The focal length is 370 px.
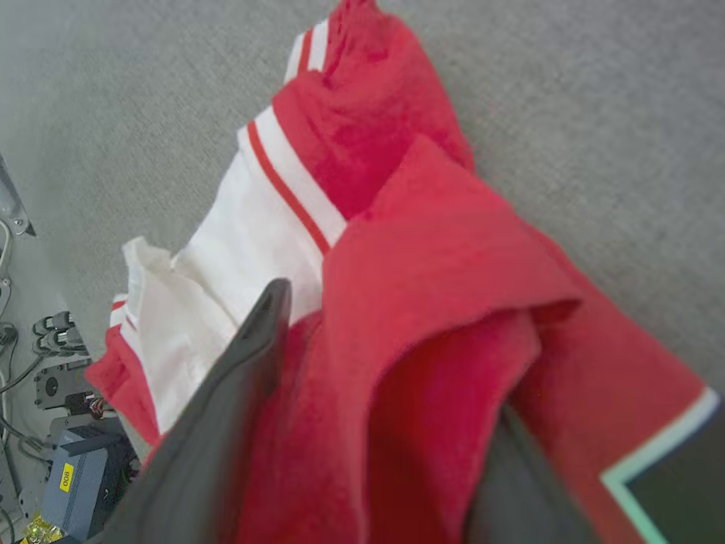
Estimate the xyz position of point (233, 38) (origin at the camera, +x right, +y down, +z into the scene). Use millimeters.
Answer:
(-57, -103, 157)

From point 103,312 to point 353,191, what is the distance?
0.474 ft

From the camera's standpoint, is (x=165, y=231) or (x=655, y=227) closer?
(x=655, y=227)

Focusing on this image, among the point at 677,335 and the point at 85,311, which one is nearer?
the point at 677,335

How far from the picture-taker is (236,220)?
118mm

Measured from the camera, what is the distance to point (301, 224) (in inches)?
4.40

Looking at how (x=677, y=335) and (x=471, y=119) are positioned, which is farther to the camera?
(x=471, y=119)

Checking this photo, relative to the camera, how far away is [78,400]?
0.45m

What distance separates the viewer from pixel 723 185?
97 mm

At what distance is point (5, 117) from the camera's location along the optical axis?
22.5 centimetres

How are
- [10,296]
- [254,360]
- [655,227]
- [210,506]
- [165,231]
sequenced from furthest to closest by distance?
1. [10,296]
2. [165,231]
3. [655,227]
4. [254,360]
5. [210,506]

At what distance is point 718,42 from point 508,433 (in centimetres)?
12.5

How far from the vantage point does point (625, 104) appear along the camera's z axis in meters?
0.11

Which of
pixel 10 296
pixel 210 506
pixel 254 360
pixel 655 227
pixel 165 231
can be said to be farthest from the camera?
pixel 10 296

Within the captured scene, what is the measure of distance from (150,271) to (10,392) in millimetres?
931

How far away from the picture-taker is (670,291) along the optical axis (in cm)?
9.7

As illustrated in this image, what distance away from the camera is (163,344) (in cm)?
11.9

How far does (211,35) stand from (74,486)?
0.52 m

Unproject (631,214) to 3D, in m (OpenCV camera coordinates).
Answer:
(0.073, -0.016, 0.102)

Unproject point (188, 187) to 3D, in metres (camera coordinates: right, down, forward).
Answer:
(-0.076, -0.037, 0.156)

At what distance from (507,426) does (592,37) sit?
11.7 centimetres

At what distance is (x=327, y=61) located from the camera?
0.365 ft
